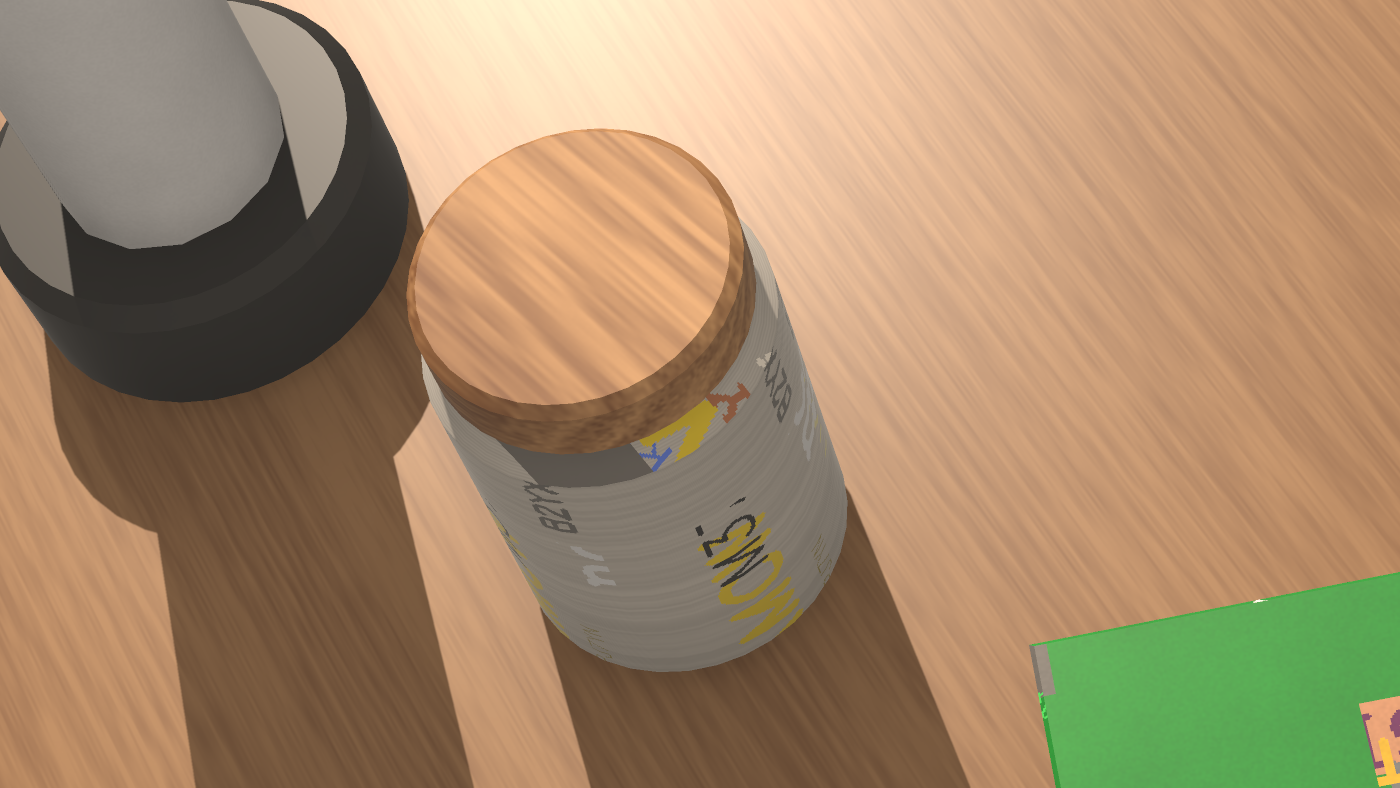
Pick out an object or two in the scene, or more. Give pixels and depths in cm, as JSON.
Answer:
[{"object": "jar", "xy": [629, 398], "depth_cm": 54.5}]

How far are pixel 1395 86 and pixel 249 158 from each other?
22.8 centimetres

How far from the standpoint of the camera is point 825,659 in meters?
0.622

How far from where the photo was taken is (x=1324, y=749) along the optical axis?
50.3 cm

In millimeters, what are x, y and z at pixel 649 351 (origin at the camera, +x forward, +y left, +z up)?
(547, 8, 7)

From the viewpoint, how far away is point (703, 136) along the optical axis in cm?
68.9

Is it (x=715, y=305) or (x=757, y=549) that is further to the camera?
(x=757, y=549)

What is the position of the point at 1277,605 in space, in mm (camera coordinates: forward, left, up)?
(517, -90, -33)

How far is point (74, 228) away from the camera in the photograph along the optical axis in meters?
0.666

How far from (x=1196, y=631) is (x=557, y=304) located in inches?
4.73

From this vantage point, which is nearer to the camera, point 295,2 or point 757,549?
point 757,549

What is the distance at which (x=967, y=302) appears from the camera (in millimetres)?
655

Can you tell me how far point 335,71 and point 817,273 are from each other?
10.6 cm

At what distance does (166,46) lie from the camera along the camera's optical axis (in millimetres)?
618

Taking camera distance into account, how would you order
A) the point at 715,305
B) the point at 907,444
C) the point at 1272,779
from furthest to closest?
the point at 907,444
the point at 715,305
the point at 1272,779

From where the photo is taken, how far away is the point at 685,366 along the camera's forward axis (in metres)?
0.546

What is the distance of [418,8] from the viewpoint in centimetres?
72.2

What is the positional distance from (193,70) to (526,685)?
0.435 ft
